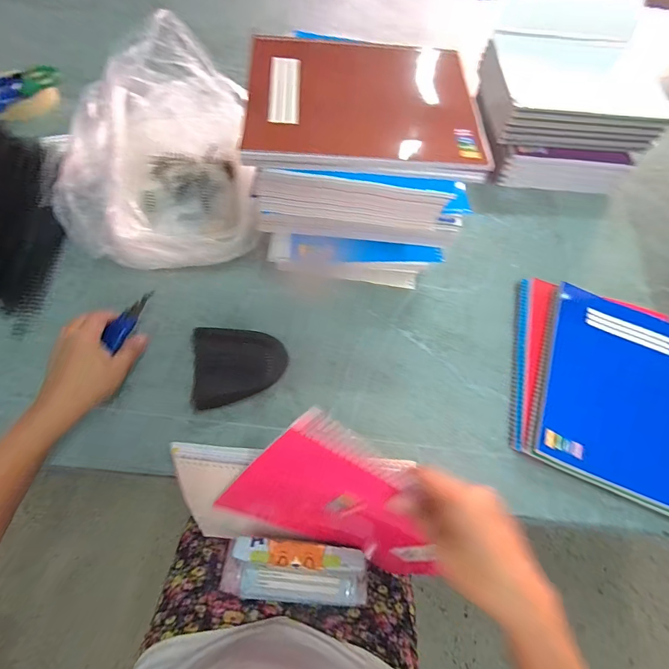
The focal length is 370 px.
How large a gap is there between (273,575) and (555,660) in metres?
0.34

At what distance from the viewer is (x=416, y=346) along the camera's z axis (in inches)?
19.12

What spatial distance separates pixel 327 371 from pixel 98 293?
33.2 cm

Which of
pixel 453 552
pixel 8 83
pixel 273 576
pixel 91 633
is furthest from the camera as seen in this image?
pixel 91 633

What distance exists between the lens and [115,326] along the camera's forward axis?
404mm

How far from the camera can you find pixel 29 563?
1.09 metres

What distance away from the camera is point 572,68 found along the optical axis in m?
0.66

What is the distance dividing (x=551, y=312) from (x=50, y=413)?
1.928 feet

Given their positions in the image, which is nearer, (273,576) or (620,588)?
(273,576)

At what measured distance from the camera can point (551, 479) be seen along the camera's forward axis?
41.5cm

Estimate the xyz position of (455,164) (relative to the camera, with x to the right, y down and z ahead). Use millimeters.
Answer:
(127, -178, 383)

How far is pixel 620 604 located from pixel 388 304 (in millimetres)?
1326

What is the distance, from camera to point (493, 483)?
1.393 ft

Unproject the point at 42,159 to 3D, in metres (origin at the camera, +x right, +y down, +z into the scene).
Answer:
(-0.474, -0.283, 0.589)

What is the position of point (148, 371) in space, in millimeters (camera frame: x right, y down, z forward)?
(-233, 46, 455)

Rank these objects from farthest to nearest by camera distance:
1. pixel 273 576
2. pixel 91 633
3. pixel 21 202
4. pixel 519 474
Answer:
1. pixel 91 633
2. pixel 21 202
3. pixel 273 576
4. pixel 519 474

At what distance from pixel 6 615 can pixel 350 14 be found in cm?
192.4

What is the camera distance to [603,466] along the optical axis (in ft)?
1.47

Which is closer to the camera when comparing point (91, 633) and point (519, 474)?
point (519, 474)

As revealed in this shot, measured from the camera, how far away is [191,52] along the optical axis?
497mm

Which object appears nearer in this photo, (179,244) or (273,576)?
(179,244)

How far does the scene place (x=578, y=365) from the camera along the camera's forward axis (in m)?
0.49

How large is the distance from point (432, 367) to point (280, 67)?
395mm
